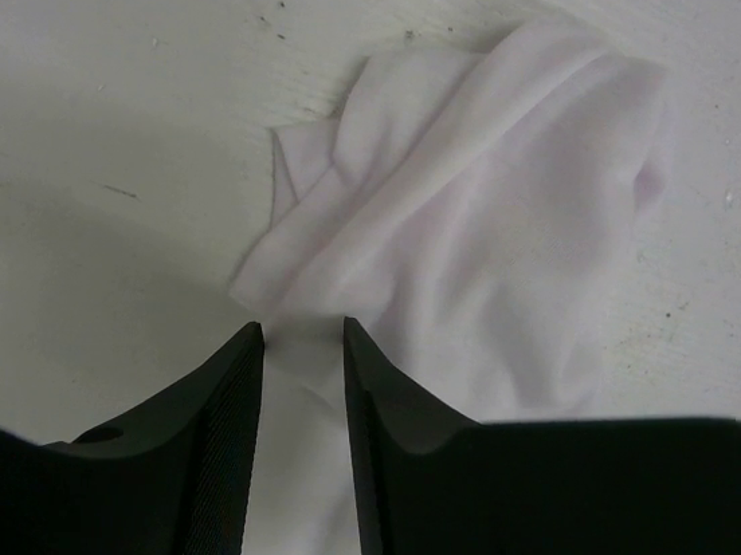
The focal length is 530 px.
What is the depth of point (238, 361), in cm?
11.2
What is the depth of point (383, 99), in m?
0.156
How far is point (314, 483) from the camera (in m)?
0.176
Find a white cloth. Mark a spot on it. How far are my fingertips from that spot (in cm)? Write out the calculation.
Where the fingertips would meet: pixel (301, 332), depth ≈ 14.9 cm
White cloth: pixel (458, 215), depth ≈ 14.7 cm
Forward = object depth − fingertip depth = 14.7 − 14.9 = -0.2 cm
Right of the fingertips ≈ 4.4 cm
Down from the fingertips ≈ -3.3 cm
Distance = √(forward² + right² + down²) = √((-0.2)² + 4.4² + (-3.3)²) = 5.5 cm
